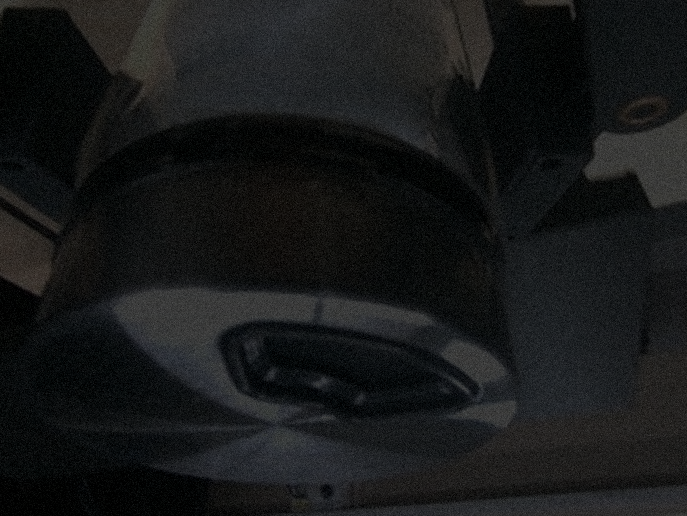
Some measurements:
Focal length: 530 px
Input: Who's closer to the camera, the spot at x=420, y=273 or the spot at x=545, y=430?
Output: The nearer to the camera, of the spot at x=420, y=273 and the spot at x=545, y=430, is the spot at x=420, y=273.
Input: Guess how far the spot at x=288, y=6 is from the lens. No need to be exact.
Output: In this image, the depth of the spot at x=288, y=6 is roughly 6 centimetres.
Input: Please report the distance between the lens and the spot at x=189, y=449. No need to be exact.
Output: Looking through the camera, the spot at x=189, y=449 is about 7 centimetres away.
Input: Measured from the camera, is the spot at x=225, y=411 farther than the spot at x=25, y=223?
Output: no
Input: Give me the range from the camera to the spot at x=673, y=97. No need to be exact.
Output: The depth of the spot at x=673, y=97 is 6 centimetres.
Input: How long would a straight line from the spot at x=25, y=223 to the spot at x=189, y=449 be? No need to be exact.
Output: From the spot at x=25, y=223 to the spot at x=189, y=449 it is 49 centimetres.
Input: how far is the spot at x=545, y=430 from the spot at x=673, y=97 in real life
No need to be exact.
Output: The spot at x=673, y=97 and the spot at x=545, y=430 are 158 centimetres apart.
